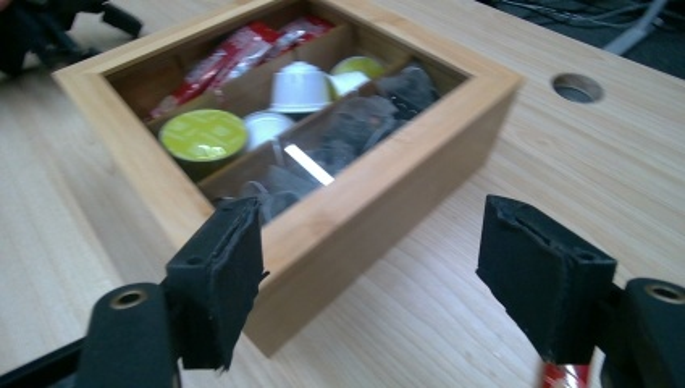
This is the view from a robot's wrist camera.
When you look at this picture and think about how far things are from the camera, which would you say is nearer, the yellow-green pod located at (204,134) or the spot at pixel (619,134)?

Should be the yellow-green pod located at (204,134).

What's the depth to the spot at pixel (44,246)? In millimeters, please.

Depth: 261 millimeters.

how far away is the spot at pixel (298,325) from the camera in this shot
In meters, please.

I'd estimate 0.214 meters.

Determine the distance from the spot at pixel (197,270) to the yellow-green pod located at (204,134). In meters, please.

0.180 meters

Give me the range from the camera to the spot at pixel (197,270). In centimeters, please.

6.5 centimeters from the camera.

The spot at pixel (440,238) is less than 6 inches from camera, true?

No.

